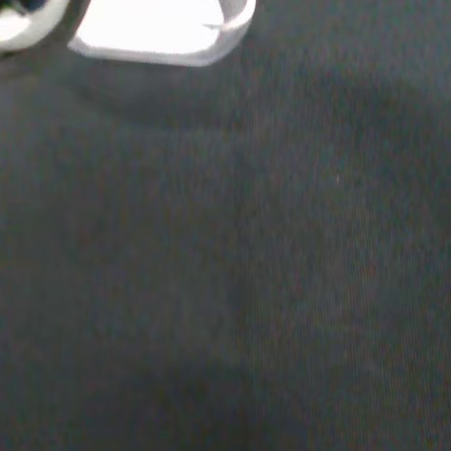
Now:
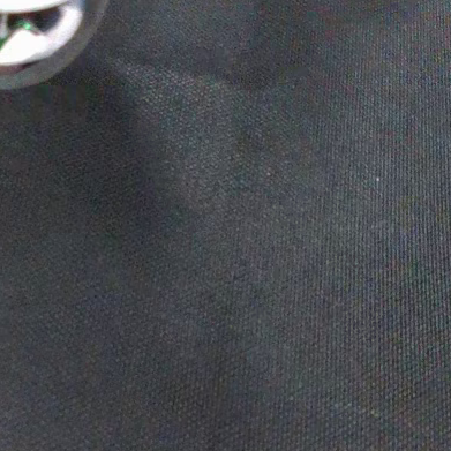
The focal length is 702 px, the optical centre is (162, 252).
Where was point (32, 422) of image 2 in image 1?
[132, 360]
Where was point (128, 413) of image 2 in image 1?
[190, 348]
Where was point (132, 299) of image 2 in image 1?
[183, 278]
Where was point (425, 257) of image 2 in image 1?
[378, 226]
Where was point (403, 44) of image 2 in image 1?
[353, 76]
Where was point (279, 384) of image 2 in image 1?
[285, 320]
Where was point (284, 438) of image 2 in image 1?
[291, 353]
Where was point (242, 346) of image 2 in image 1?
[258, 299]
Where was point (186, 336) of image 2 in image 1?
[220, 297]
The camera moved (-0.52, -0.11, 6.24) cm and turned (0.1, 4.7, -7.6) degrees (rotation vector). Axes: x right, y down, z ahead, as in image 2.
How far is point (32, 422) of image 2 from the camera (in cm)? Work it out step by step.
Match in image 1: (132, 360)
Lens distortion: small
Corrected for the turn = (132, 360) rotated by (-0.1, -4.7, 7.6) degrees = (60, 353)
Shift in y = 353 - 422 = -69 px
Pixels from centre = 353 - 252 = 101 px
Depth = (focal length * move down - pixels from centre * move ahead) / shift = (702 * (-0.11) - 101 * 6.24) / (-69) = (-77.22 - 630.24) / (-69) = -707.46 / (-69) = 10.3 cm
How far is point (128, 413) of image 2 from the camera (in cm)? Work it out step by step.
Match in image 1: (190, 348)
Lens distortion: small
Corrected for the turn = (190, 348) rotated by (-0.1, -4.7, 7.6) degrees = (120, 348)
Shift in y = 348 - 413 = -65 px
Pixels from centre = 348 - 252 = 96 px
Depth = (focal length * move down - pixels from centre * move ahead) / shift = (702 * (-0.11) - 96 * 6.24) / (-65) = (-77.22 - 599.04) / (-65) = -676.26 / (-65) = 10.4 cm
